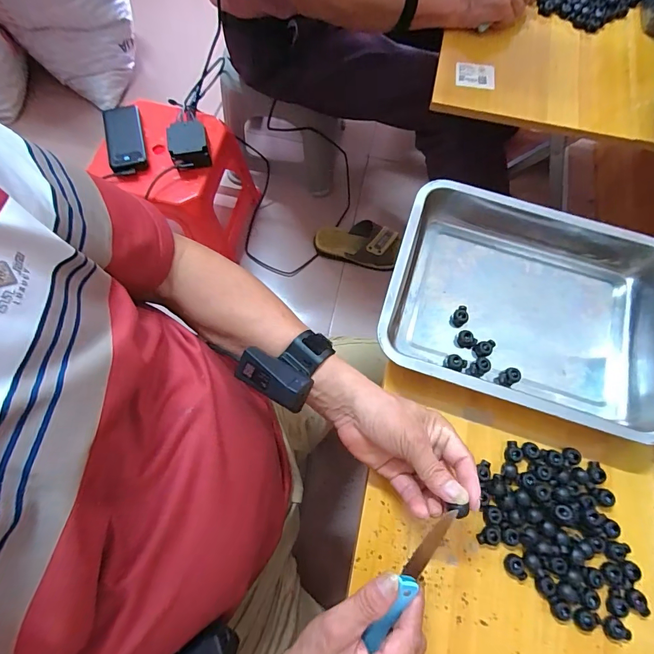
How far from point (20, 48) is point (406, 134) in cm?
113.7

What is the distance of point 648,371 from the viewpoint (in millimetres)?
422

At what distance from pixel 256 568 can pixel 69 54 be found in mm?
1376

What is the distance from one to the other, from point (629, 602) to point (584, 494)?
0.10 metres

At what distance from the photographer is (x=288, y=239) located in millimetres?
1037

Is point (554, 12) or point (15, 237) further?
point (554, 12)

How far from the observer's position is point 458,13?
0.60 metres

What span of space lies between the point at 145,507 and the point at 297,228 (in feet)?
2.83

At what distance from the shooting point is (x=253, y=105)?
0.90 metres

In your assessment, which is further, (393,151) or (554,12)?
(393,151)

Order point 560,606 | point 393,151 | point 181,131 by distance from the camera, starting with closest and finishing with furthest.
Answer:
point 560,606, point 181,131, point 393,151

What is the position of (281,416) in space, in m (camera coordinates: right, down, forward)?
(-0.059, 0.117, 0.494)

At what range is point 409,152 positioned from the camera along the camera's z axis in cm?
113.2

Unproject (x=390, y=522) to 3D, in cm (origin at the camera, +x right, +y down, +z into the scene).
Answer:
(6.4, 19.6, 38.2)

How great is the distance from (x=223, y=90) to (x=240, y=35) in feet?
0.70

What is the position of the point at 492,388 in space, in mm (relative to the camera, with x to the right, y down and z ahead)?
(166, 61, 382)

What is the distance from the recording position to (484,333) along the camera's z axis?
445 mm

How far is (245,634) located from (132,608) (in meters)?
0.26

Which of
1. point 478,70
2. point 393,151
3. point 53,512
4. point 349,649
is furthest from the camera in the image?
point 393,151

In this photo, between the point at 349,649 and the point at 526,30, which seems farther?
the point at 526,30

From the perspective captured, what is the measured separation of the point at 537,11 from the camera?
2.104ft

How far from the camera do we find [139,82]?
3.953 feet

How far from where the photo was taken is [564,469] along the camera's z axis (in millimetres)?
394
